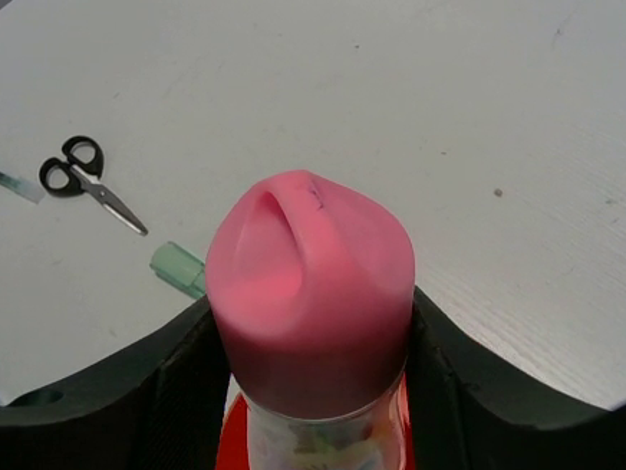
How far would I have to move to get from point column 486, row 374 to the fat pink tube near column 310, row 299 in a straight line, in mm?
34mm.
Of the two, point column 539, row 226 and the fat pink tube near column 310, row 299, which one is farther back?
Point column 539, row 226.
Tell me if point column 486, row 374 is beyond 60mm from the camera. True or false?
True.
